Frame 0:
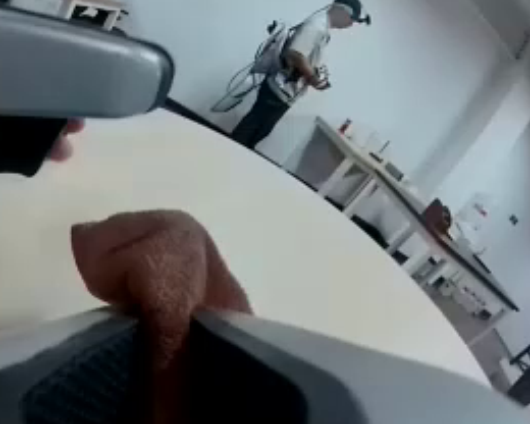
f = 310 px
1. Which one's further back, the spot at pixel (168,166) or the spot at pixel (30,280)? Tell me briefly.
The spot at pixel (168,166), by depth.
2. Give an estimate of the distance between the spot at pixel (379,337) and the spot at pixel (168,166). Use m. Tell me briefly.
The distance is about 0.35 metres.
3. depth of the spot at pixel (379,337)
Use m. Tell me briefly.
Estimated at 0.41 metres.
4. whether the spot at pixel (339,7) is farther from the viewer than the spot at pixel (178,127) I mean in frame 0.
Yes
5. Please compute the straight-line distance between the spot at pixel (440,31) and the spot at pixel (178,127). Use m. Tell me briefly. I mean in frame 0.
About 3.40 metres.
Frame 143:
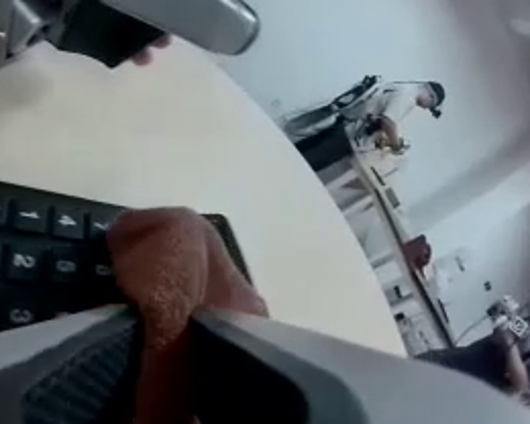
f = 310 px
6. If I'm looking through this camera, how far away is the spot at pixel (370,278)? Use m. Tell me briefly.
Maybe 0.66 metres.
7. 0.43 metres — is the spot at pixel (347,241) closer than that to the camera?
No
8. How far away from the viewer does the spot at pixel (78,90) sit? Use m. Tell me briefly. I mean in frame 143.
The depth is 0.19 metres.
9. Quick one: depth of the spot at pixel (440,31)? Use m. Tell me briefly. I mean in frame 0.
Depth: 2.73 metres.
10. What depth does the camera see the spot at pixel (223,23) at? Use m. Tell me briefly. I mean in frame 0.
Roughly 2.50 metres from the viewpoint.
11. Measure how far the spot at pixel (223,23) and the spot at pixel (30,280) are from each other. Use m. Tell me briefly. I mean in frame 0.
Approximately 2.95 metres.
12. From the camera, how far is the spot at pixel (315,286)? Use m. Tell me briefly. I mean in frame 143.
Somewhere near 0.42 metres.
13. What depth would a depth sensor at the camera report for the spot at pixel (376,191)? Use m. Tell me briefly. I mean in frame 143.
It's roughly 2.27 metres from the lens.
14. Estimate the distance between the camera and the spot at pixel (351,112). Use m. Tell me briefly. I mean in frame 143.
It's 2.49 metres away.
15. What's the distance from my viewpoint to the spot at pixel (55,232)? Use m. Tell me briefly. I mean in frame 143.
The camera is 0.11 metres from the spot at pixel (55,232).
